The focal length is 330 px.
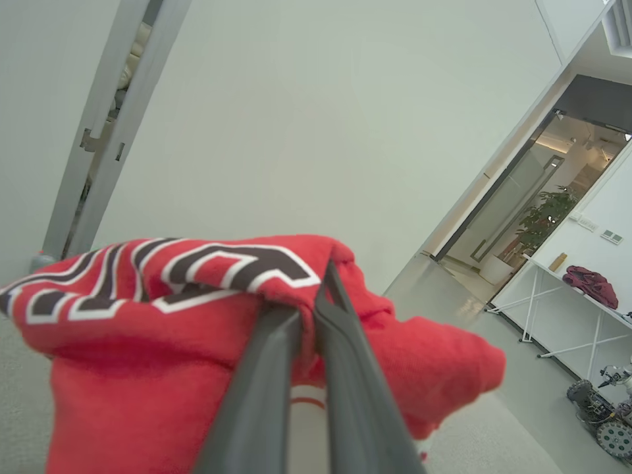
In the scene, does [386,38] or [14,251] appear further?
[386,38]

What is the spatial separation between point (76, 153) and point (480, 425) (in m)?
0.965

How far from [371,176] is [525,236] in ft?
13.649

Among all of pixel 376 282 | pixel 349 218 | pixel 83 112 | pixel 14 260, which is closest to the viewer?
pixel 83 112

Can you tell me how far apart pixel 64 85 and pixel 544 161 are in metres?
4.881

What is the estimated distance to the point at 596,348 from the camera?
9.607ft

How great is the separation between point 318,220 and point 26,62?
0.662m

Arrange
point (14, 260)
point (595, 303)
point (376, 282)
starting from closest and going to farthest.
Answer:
1. point (14, 260)
2. point (376, 282)
3. point (595, 303)

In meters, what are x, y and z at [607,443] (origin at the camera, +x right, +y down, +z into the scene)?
(1.858, 1.316, 2.060)

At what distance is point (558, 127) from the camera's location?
404.0 centimetres

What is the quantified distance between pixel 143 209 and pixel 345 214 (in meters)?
0.520

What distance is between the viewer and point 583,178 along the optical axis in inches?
148.36

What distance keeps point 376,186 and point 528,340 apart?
133.24 inches

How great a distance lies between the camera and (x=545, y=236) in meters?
4.047

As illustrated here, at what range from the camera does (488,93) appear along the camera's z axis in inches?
36.49

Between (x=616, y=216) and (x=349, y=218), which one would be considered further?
(x=616, y=216)

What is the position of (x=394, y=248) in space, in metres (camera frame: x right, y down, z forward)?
(0.272, 0.040, 1.137)

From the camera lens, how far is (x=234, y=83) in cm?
58.7

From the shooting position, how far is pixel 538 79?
3.285 feet

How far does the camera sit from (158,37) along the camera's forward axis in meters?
0.495

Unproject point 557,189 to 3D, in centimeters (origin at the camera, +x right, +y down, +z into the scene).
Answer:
(288.3, -56.3, 396.3)

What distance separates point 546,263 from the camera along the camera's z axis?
136.93 inches

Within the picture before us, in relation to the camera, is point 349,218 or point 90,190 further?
point 349,218
